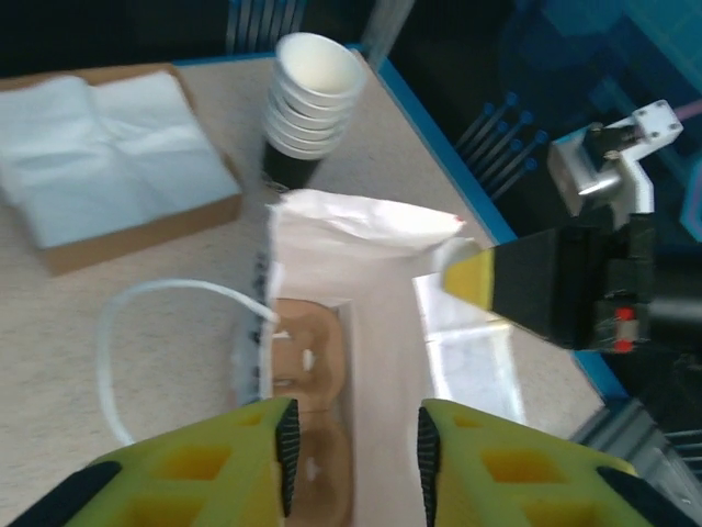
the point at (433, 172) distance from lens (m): 0.690
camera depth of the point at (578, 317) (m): 0.223
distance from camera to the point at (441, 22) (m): 0.682
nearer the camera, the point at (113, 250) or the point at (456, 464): point at (456, 464)
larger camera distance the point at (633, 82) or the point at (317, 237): point at (633, 82)
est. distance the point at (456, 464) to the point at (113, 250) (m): 0.463
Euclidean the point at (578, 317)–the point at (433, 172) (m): 0.498
